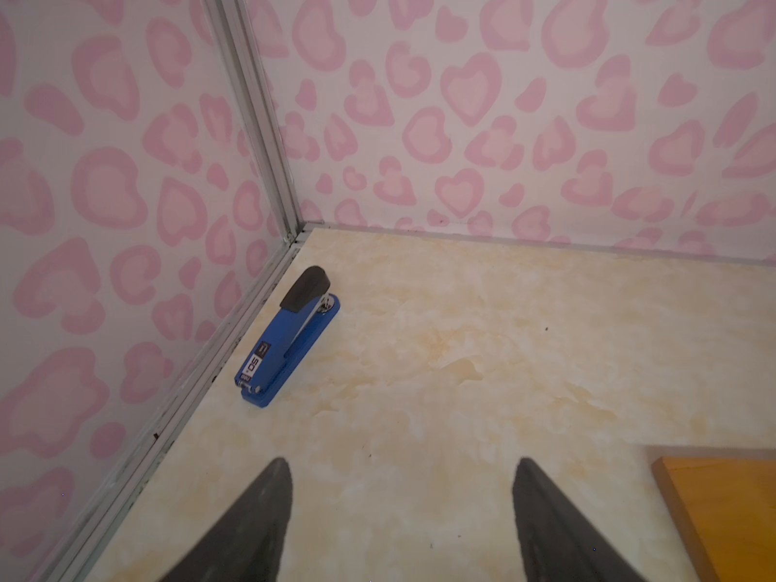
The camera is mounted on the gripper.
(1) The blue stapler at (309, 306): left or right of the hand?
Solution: Left.
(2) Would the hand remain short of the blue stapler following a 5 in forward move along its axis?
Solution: Yep.
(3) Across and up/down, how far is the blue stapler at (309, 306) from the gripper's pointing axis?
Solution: 4.1 in to the left / 3.7 in down.
